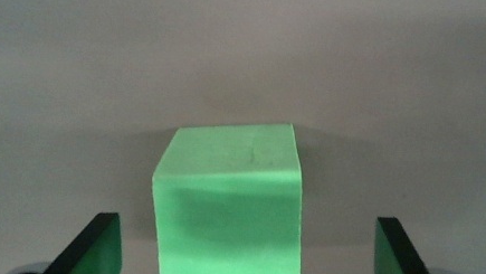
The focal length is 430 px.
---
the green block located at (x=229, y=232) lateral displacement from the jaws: left: 0.3 inches
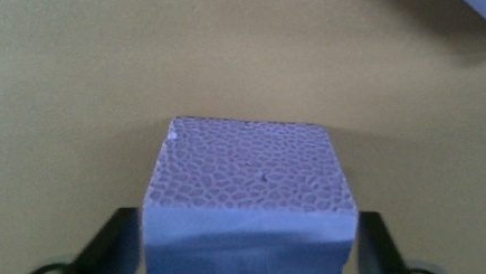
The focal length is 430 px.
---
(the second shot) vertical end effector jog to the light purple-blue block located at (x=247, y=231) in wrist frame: up: 1.0 inches
